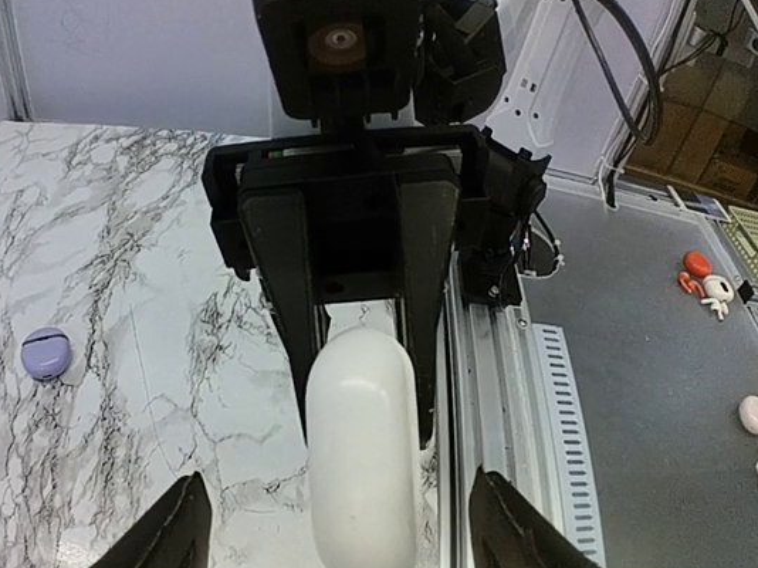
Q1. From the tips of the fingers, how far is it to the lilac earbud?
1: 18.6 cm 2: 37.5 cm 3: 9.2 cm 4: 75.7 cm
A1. 2

